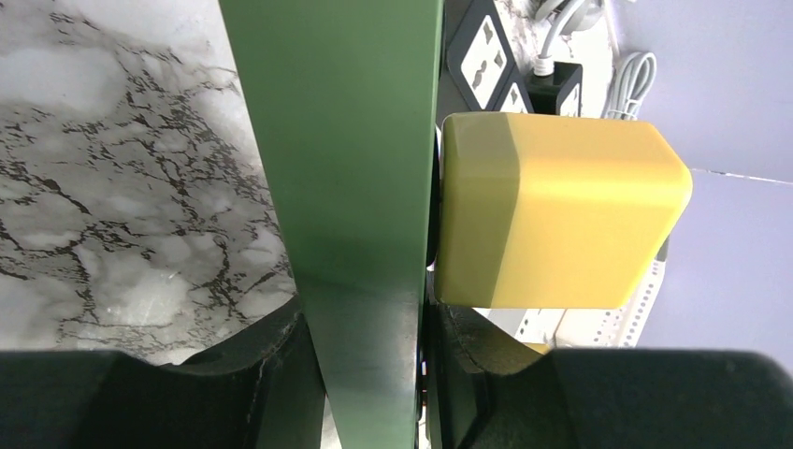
depth reading for the yellow plug located at (x=569, y=187)	72 mm
grip width for the yellow plug located at (x=569, y=187)	44 mm
